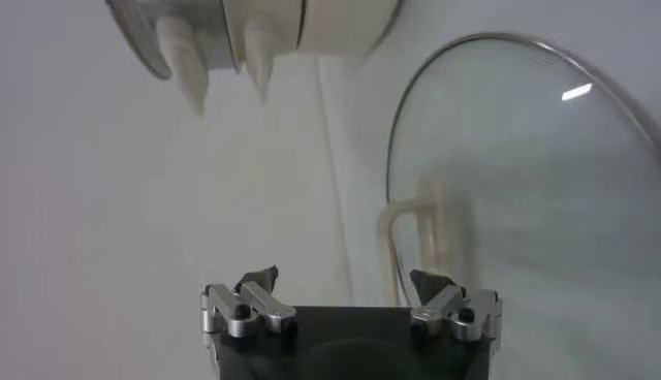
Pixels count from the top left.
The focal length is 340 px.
the surface at (126, 187) camera distance (metres) = 0.583
the surface at (629, 144) camera distance (metres) = 0.148
the surface at (106, 290) camera distance (metres) = 0.581
the surface at (486, 267) camera distance (metres) = 0.255
the surface at (314, 302) camera distance (metres) = 0.648
the surface at (350, 43) camera distance (metres) = 0.300
Euclidean distance the surface at (126, 187) to the surface at (106, 290) (metres) = 0.181
dist the surface at (629, 144) to the surface at (210, 236) (metres) = 0.589
